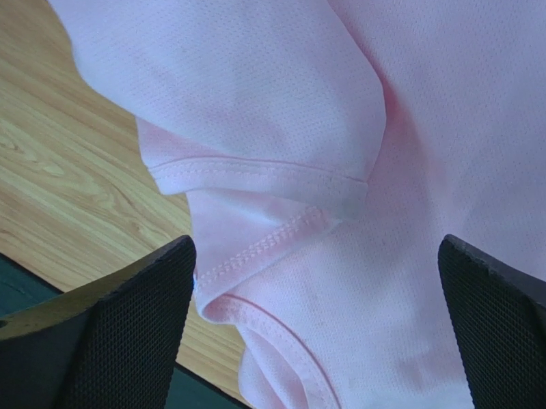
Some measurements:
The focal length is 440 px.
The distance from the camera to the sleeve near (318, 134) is 5.8 inches.
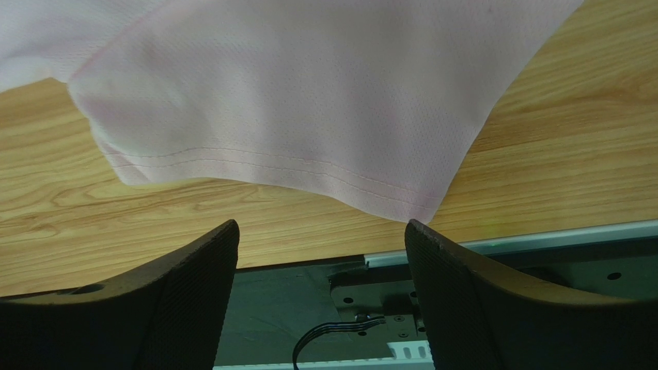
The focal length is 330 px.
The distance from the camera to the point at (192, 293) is 3.8 inches.
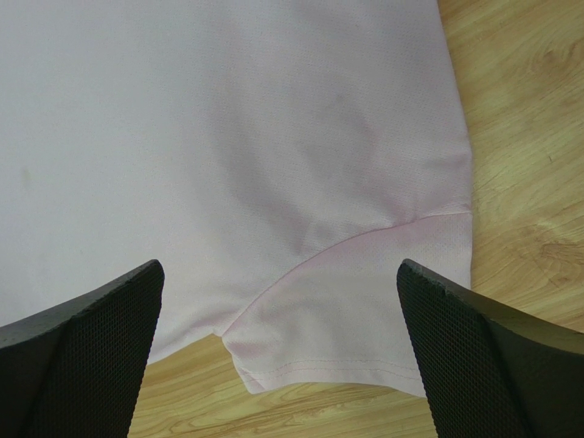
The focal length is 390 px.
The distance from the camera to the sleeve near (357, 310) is 9.8 inches.
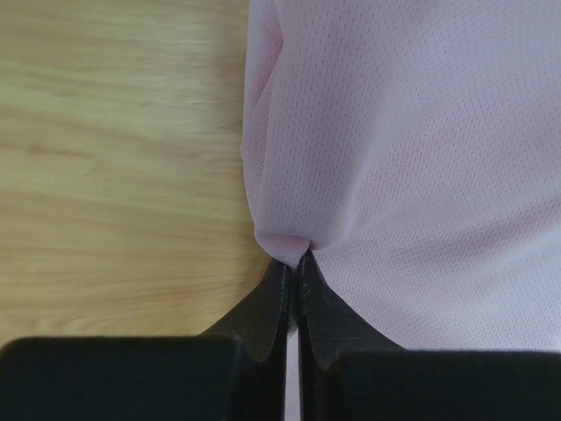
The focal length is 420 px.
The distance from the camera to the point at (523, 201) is 5.6 inches.
